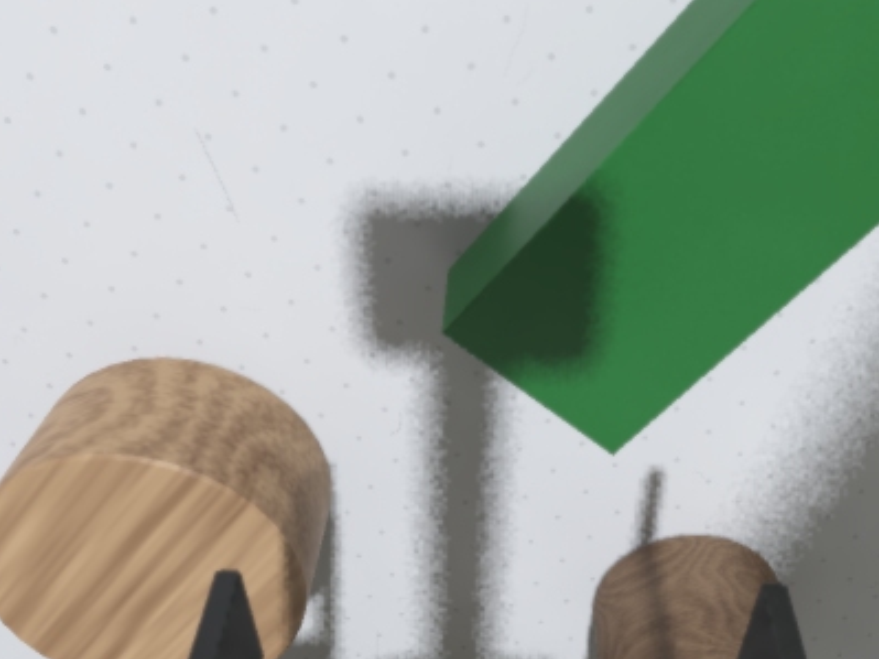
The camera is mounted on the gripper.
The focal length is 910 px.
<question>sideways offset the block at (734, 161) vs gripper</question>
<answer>Roughly 0.032 m to the right.</answer>
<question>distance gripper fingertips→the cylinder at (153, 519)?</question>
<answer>Distance is 0.070 m.</answer>
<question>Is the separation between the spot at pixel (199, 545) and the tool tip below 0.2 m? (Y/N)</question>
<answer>Y</answer>
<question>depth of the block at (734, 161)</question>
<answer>It's 0.129 m away.</answer>
